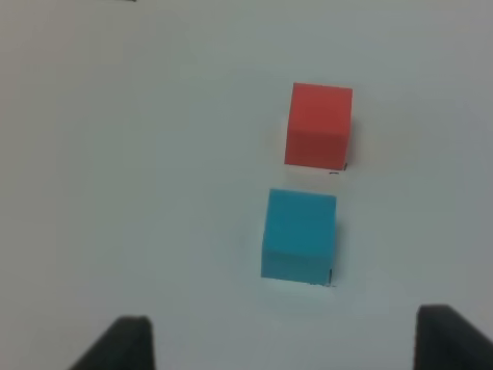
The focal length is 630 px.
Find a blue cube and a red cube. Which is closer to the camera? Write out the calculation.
Blue cube: pixel (299, 235), depth ≈ 36.8 cm
Red cube: pixel (319, 126), depth ≈ 41.0 cm
Depths: 36.8 < 41.0
Closer to the camera: blue cube
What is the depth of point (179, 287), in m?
0.39
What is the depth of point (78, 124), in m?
0.46
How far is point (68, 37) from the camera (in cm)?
50.8
